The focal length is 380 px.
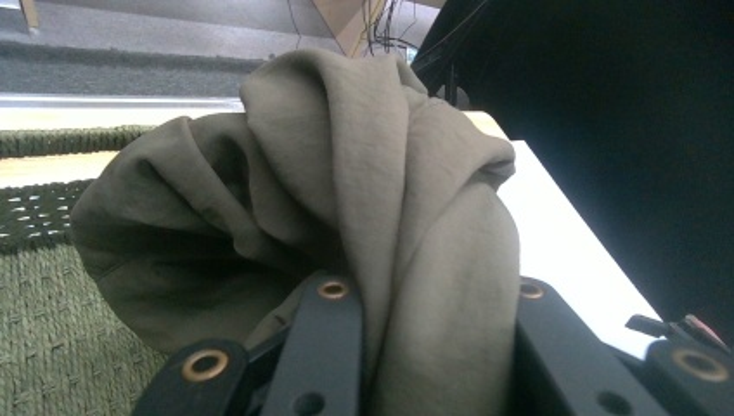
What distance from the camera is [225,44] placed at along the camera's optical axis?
147.8 centimetres

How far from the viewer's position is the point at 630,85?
1113 mm

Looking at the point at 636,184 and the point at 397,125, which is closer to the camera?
the point at 397,125

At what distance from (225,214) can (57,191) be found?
23.3 cm

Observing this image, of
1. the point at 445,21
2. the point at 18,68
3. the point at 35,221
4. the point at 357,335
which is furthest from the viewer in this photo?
the point at 445,21

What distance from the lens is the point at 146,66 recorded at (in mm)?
1241

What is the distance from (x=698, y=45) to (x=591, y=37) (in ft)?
1.015

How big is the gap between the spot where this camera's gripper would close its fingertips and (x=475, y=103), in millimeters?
1718

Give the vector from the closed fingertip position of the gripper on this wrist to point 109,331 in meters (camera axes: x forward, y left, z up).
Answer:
(0.157, 0.197, -0.082)

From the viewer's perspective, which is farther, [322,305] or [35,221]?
[35,221]

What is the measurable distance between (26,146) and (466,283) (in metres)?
0.265

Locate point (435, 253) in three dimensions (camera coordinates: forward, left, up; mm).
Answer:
(72, -13, -9)

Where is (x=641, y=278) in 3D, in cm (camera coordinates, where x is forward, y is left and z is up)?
(107.8, -79.2, -20.2)

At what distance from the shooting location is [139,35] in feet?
4.278

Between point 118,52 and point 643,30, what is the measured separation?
1.623m

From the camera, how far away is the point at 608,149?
1.163m

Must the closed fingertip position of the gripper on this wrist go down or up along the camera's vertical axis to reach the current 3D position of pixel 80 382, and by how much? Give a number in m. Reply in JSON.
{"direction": "down", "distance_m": 0.109}

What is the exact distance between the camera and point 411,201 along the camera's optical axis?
0.077 metres

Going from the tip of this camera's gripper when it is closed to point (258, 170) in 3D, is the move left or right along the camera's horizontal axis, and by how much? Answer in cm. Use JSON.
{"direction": "left", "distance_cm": 3.8}

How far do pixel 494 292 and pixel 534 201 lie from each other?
627 millimetres

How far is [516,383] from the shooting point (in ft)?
0.217

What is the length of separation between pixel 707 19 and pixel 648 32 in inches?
5.12

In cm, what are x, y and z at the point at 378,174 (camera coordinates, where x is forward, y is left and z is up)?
(7.8, -0.2, 0.7)

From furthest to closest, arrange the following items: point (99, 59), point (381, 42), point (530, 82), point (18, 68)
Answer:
point (381, 42), point (530, 82), point (99, 59), point (18, 68)

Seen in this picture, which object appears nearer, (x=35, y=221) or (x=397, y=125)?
(x=397, y=125)

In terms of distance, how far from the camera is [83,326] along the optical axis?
0.876 ft

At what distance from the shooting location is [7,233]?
267 mm
